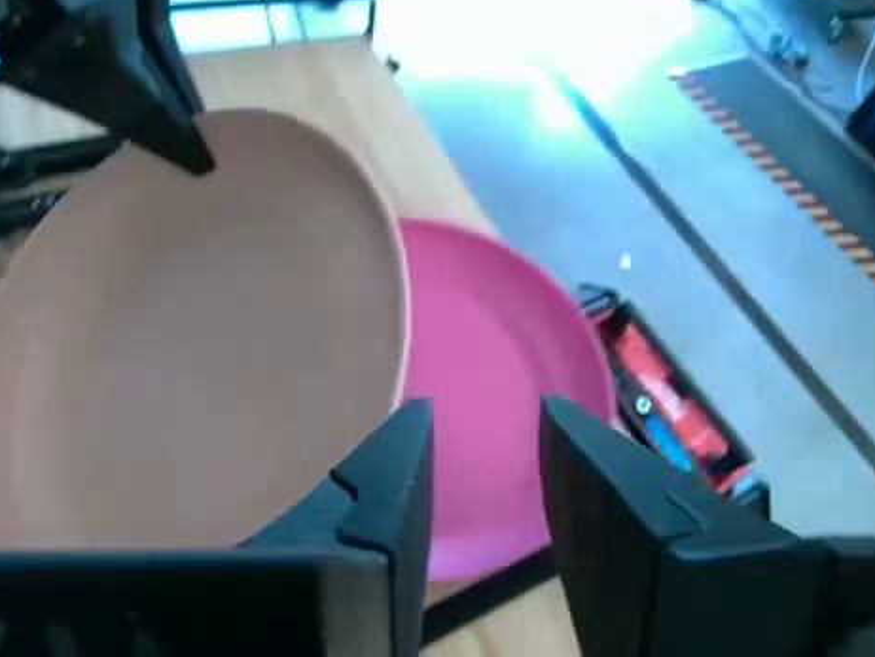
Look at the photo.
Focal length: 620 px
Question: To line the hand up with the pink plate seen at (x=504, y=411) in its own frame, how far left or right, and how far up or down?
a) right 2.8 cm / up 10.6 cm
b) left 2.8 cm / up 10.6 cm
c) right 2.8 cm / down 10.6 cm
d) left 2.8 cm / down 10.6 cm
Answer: c

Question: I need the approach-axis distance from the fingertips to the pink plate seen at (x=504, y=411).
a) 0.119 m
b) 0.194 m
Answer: b

